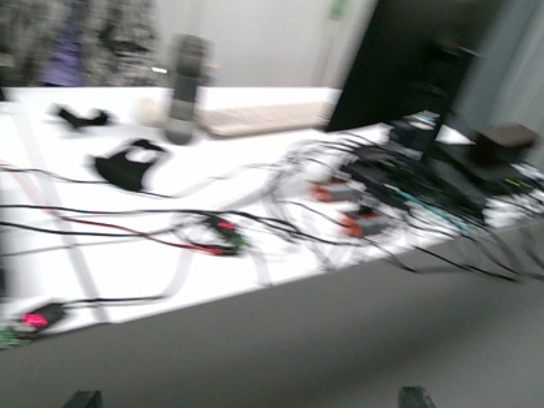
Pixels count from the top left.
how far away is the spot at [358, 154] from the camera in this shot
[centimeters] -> 114.1 cm or so.
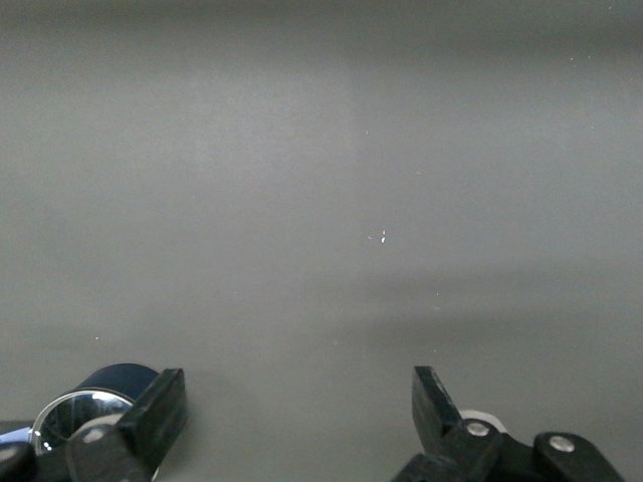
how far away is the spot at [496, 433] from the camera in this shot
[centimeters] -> 10.2 cm or so.
